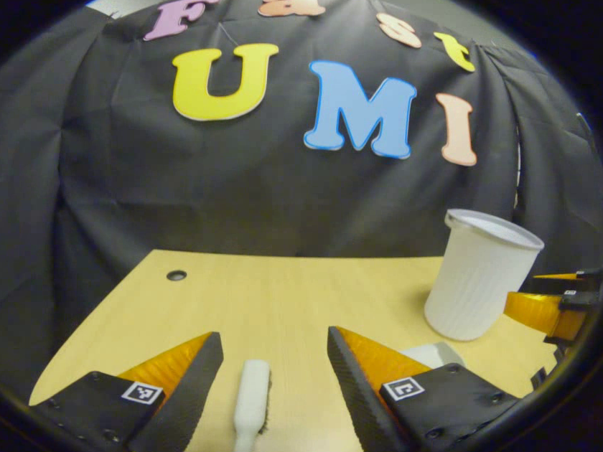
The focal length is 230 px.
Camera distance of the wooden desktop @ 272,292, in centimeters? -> About 45.1 cm.
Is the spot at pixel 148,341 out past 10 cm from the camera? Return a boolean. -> true
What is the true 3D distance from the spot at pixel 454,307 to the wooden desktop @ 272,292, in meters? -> Roughly 0.358 m.
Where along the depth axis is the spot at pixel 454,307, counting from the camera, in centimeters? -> It's about 31.4 cm away.
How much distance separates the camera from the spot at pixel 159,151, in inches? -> I'd say 18.1 in.
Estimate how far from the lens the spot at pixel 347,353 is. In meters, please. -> Close to 0.102 m.
